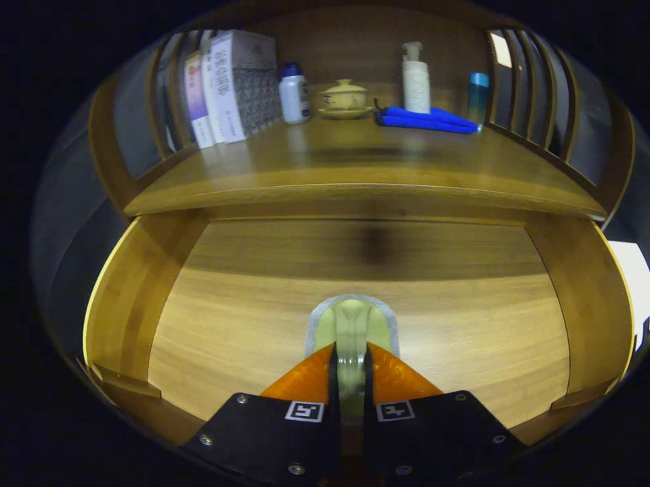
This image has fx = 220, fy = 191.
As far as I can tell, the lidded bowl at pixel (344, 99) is 27.3cm from the camera.
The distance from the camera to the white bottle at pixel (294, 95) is 26.6cm.
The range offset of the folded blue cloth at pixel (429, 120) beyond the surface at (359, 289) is 5.7cm.
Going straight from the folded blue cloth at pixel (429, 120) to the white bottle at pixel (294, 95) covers 20.9cm.
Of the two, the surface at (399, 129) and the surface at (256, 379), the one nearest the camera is the surface at (256, 379).
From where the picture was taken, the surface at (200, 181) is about 18.2cm away.
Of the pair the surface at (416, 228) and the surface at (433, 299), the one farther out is the surface at (416, 228).
